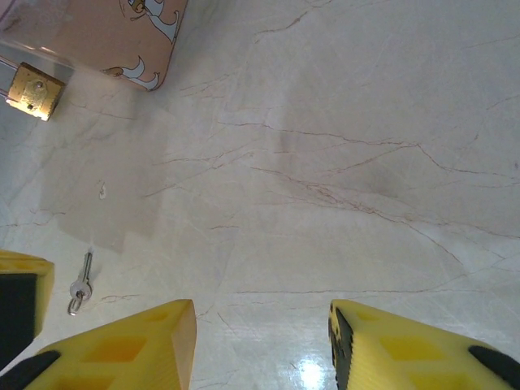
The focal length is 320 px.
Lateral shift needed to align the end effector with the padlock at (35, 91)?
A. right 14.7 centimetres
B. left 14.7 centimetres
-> B
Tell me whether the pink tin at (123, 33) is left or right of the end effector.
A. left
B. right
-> A
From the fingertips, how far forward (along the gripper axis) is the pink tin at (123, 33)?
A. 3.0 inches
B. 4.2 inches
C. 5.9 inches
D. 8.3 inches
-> B
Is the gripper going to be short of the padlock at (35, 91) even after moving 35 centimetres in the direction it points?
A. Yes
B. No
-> B
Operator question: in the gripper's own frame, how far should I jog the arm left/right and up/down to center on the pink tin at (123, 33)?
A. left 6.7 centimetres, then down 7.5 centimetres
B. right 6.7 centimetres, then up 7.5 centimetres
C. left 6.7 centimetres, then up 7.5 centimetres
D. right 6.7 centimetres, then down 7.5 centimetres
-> C
